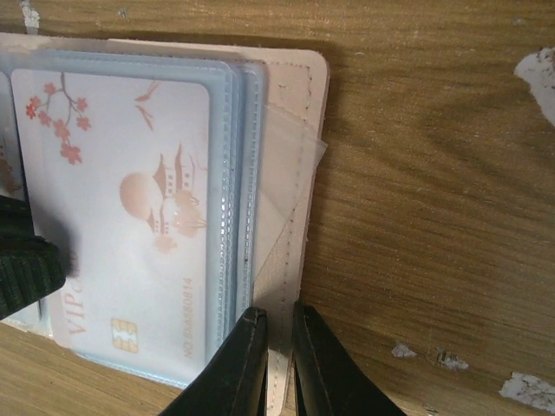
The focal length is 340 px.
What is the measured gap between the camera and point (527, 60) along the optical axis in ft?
0.22

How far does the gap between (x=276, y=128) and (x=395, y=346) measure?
6.5cm

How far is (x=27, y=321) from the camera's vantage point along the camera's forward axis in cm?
12.5

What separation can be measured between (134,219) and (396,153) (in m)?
0.07

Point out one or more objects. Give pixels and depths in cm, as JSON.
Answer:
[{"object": "blossom-print card", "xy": [129, 209], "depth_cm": 9.0}]

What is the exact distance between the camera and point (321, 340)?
0.07 meters

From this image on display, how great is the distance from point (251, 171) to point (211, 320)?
44 millimetres

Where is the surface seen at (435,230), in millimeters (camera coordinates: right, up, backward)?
(37, -5, -80)

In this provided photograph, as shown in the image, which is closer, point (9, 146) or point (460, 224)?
point (460, 224)

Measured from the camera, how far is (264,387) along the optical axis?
9.6 centimetres

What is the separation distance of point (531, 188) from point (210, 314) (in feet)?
0.28

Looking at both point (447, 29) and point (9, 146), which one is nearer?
point (447, 29)

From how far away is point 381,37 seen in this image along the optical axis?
0.239ft

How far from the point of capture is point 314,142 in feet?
0.26

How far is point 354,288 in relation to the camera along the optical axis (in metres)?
0.09

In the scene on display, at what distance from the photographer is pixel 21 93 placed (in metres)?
0.09

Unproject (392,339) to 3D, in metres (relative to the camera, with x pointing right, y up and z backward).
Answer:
(0.030, -0.035, -0.090)
